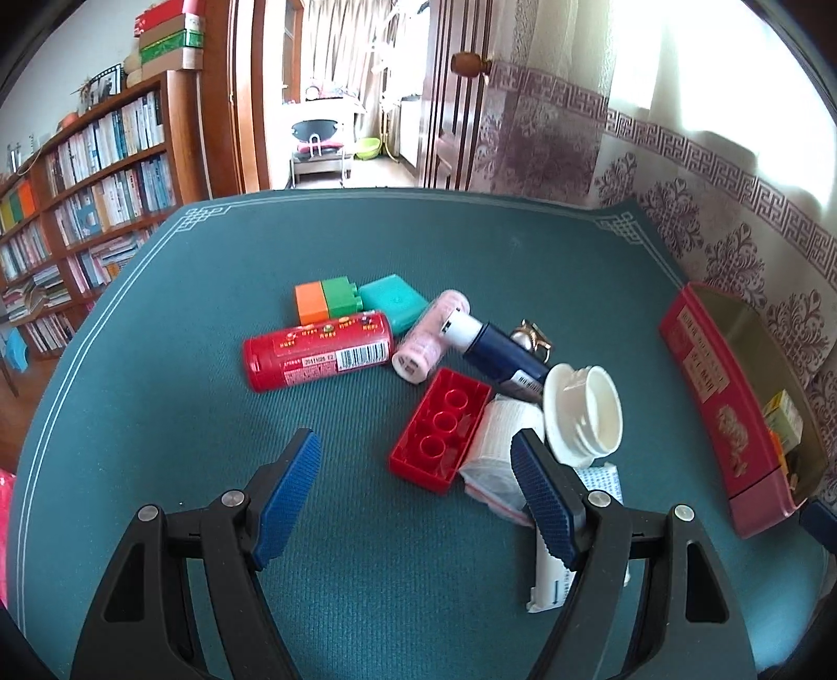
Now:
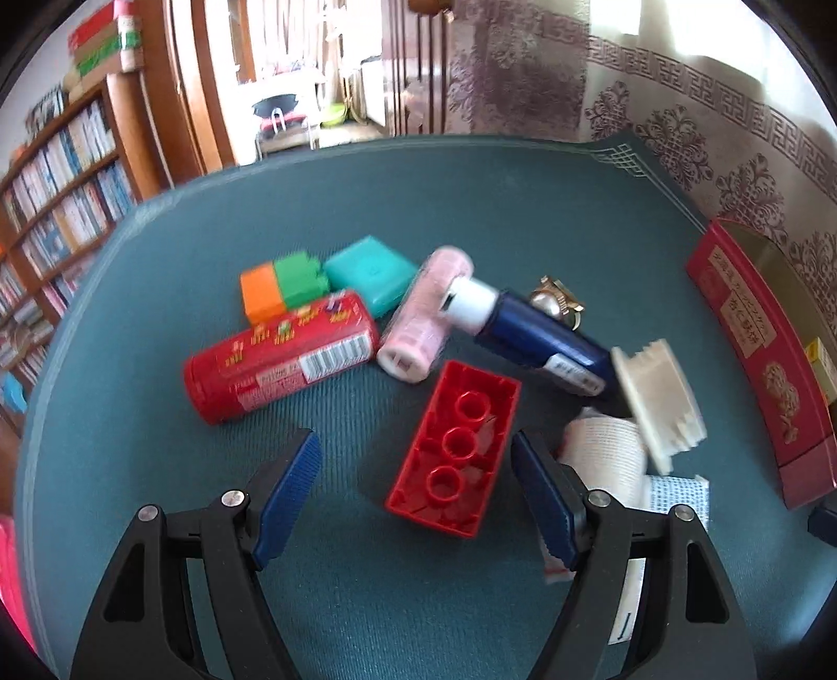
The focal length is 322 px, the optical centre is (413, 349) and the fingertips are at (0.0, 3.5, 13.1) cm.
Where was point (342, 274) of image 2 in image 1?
[373, 298]
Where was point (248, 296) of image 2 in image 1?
[301, 303]
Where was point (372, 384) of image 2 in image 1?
[384, 381]
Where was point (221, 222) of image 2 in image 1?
[270, 237]
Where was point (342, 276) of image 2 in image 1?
[373, 300]
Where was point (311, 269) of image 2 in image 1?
[351, 292]
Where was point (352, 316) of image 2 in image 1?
[378, 328]
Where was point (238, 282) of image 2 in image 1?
[292, 291]
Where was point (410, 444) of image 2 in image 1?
[408, 422]
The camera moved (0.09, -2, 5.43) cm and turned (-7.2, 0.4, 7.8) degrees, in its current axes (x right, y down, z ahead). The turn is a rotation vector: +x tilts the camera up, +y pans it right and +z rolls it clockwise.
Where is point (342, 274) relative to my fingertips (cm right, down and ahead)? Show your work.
Match in image 1: (373, 298)
Lens distortion: too large to triangulate
Estimated depth ≈ 17.3 cm
Right of the camera ≈ -3.9 cm
Down from the camera ≈ -4.2 cm
From the fingertips = (right, down, depth) − fingertips = (-3.9, -4.2, 17.3) − (0.0, 3.5, 13.1) = (-3.9, -7.7, 4.2) cm
Would the fingertips close on that exact spot? no
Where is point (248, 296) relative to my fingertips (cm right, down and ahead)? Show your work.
Match in image 1: (301, 303)
Lens distortion: too large to triangulate
Estimated depth ≈ 14.4 cm
Right of the camera ≈ -8.2 cm
Down from the camera ≈ -2.6 cm
From the fingertips = (right, down, depth) − fingertips = (-8.2, -2.6, 14.4) − (0.0, 3.5, 13.1) = (-8.2, -6.1, 1.3) cm
Would the fingertips close on that exact spot? no
